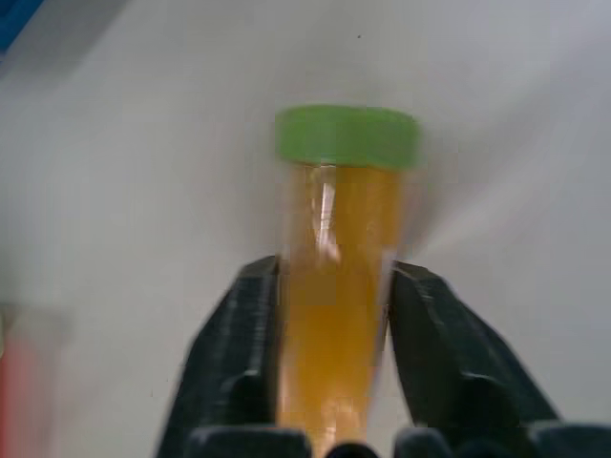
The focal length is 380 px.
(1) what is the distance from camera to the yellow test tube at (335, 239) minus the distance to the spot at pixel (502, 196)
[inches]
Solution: -0.8 inches
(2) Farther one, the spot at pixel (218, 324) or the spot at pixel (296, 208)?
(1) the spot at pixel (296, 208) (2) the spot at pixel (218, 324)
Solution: (1) the spot at pixel (296, 208)
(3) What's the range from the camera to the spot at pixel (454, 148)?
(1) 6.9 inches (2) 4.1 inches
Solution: (2) 4.1 inches
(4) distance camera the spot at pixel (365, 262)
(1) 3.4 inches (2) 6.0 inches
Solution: (1) 3.4 inches
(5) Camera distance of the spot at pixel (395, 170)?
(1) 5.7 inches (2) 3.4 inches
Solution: (2) 3.4 inches
